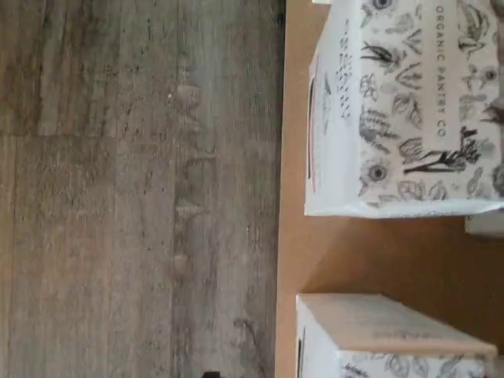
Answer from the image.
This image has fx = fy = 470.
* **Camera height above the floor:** 17.4 inches
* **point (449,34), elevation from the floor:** 10.1 inches
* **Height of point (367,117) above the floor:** 10.0 inches
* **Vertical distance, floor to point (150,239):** 0.0 inches
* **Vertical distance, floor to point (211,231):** 0.0 inches
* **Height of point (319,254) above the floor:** 2.8 inches
